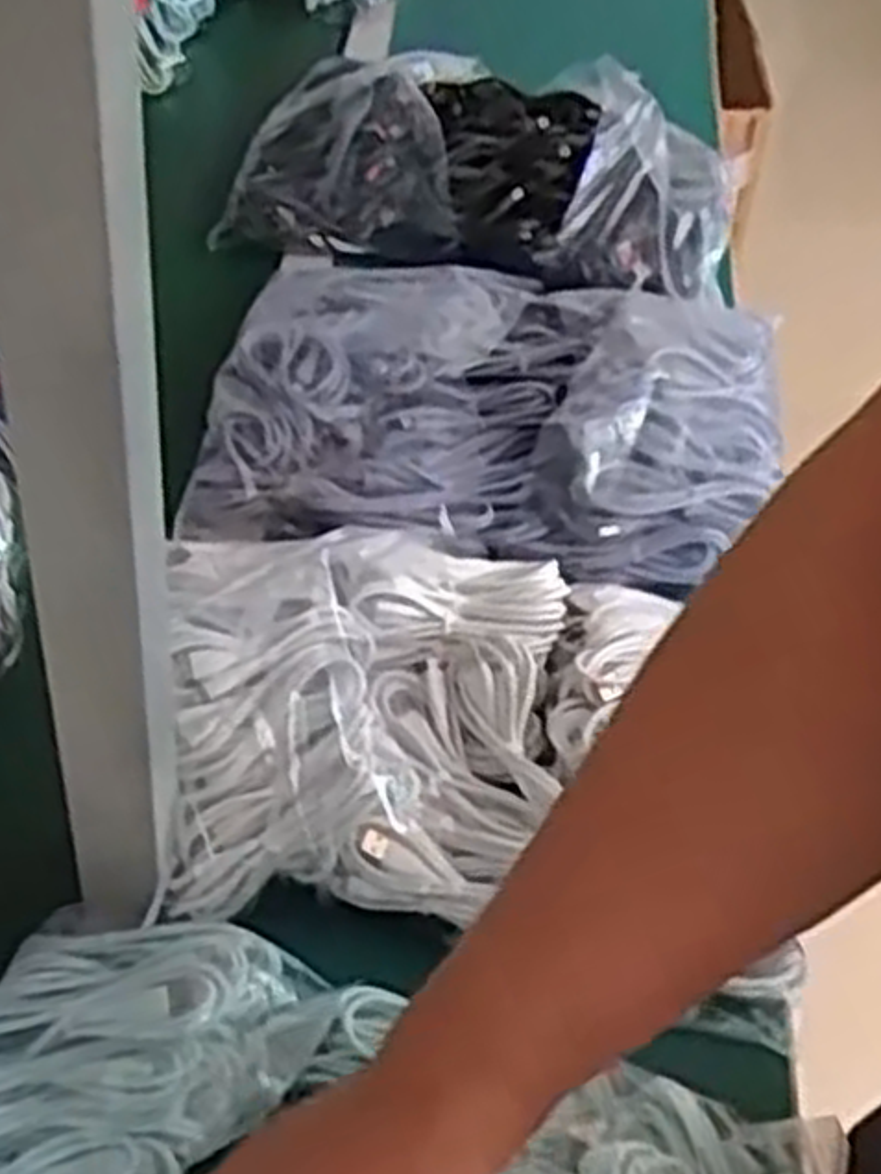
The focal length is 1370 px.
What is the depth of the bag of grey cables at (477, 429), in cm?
86.1
